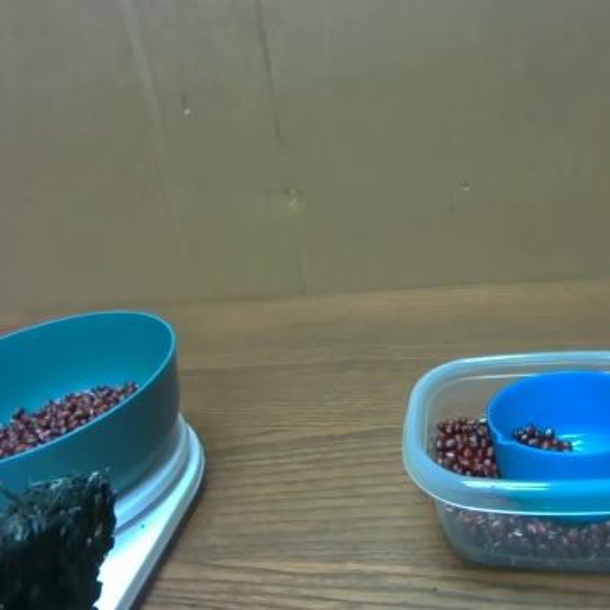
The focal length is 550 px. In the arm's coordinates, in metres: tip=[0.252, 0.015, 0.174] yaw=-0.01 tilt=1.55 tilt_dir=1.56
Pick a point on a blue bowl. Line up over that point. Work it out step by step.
Blue bowl: pixel (80, 353)
Going straight down, the gripper lands: below the picture
Error right in the picture ~ -0.238 m
Error up in the picture ~ 0.278 m
Picture right, in the arm's axes = (cos(yaw), sin(yaw)) = (cos(-0.01), sin(-0.01)) = (1.000, -0.010)
Picture up, in the arm's axes = (-sin(yaw), cos(yaw)) = (0.010, 1.000)
Move = error right * picture right + error up * picture up = -0.238 * (1.000, -0.010) + 0.278 * (0.010, 1.000) = (-0.235, 0.280) m
Goal = tip + move = (0.252, 0.015) + (-0.235, 0.280) = (0.017, 0.295) m
Length of the move = sqrt((-0.235)**2 + 0.280**2) = 0.366 m
Lined up before moving (within 0.02 m)? 0.366 >= 0.02, so no
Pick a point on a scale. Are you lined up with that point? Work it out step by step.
Scale: pixel (153, 505)
Going straight down, the gripper lands: below the picture
Error right in the picture ~ -0.156 m
Error up in the picture ~ 0.172 m
Picture right, in the arm's axes = (cos(yaw), sin(yaw)) = (cos(-0.01), sin(-0.01)) = (1.000, -0.010)
Picture up, in the arm's axes = (-sin(yaw), cos(yaw)) = (0.010, 1.000)
Move = error right * picture right + error up * picture up = -0.156 * (1.000, -0.010) + 0.172 * (0.010, 1.000) = (-0.154, 0.174) m
Goal = tip + move = (0.252, 0.015) + (-0.154, 0.174) = (0.098, 0.189) m
Length of the move = sqrt((-0.154)**2 + 0.174**2) = 0.232 m
Lined up (within 0.02 m)? 0.232 >= 0.02, so no
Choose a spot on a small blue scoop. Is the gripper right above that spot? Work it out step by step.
Small blue scoop: pixel (600, 409)
Going straight down, the gripper lands: below the picture
Error right in the picture ~ 0.113 m
Error up in the picture ~ 0.192 m
Picture right, in the arm's axes = (cos(yaw), sin(yaw)) = (cos(-0.01), sin(-0.01)) = (1.000, -0.010)
Picture up, in the arm's axes = (-sin(yaw), cos(yaw)) = (0.010, 1.000)
Move = error right * picture right + error up * picture up = 0.113 * (1.000, -0.010) + 0.192 * (0.010, 1.000) = (0.115, 0.191) m
Goal = tip + move = (0.252, 0.015) + (0.115, 0.191) = (0.367, 0.206) m
Length of the move = sqrt(0.115**2 + 0.191**2) = 0.223 m
Lined up (within 0.02 m)? 0.223 >= 0.02, so no
